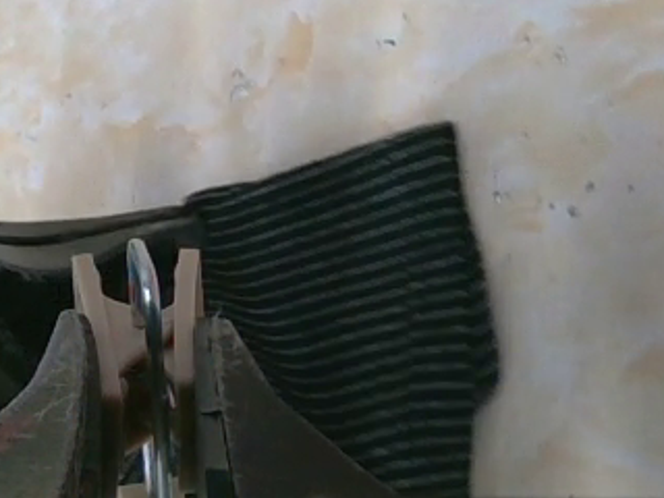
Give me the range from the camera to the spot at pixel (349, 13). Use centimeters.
28.9 centimetres
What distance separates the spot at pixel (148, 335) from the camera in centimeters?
14.1 centimetres
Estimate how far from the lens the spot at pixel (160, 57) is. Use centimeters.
33.2 centimetres
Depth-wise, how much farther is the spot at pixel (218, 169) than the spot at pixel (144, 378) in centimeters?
18.0 centimetres
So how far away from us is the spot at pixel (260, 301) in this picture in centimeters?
29.7 centimetres
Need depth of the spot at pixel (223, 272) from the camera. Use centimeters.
30.4 centimetres
